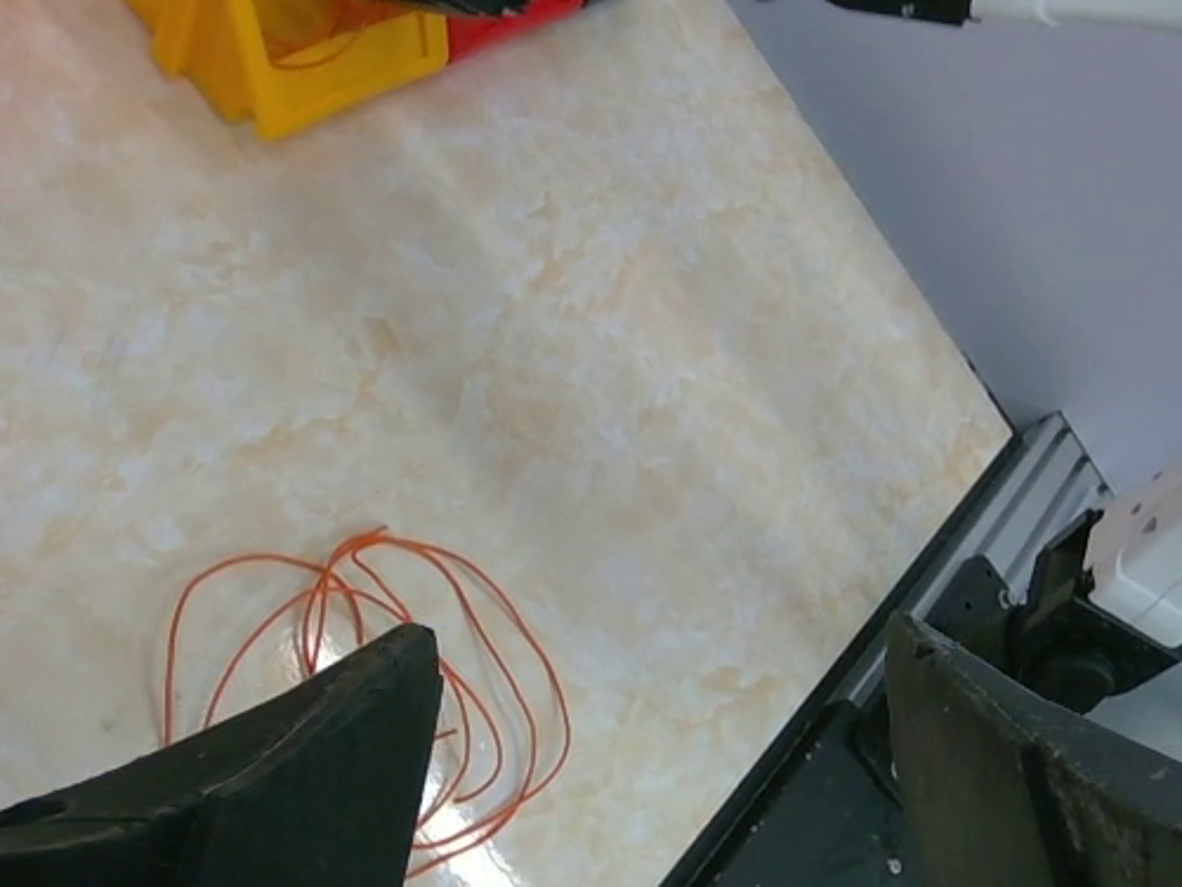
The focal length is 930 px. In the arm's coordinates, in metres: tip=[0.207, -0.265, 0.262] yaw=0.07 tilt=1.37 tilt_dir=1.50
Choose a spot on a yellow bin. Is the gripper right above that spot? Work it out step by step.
Yellow bin: pixel (253, 41)
Where the gripper would land: (278, 822)
Error right in the picture ≈ -0.079 m
Error up in the picture ≈ 0.286 m
Picture right, in the arm's axes = (cos(yaw), sin(yaw)) = (cos(0.07), sin(0.07)) = (0.998, 0.070)
Picture up, in the arm's axes = (-sin(yaw), cos(yaw)) = (-0.070, 0.998)
Move = error right × picture right + error up × picture up = -0.079 × (0.998, 0.070) + 0.286 × (-0.070, 0.998) = (-0.099, 0.280) m
Target = tip + move = (0.207, -0.265) + (-0.099, 0.280) = (0.108, 0.015) m
Length of the move = √((-0.099)² + 0.280²) = 0.297 m
Lined up (within 0.02 m)? 0.297 ≥ 0.02, so no
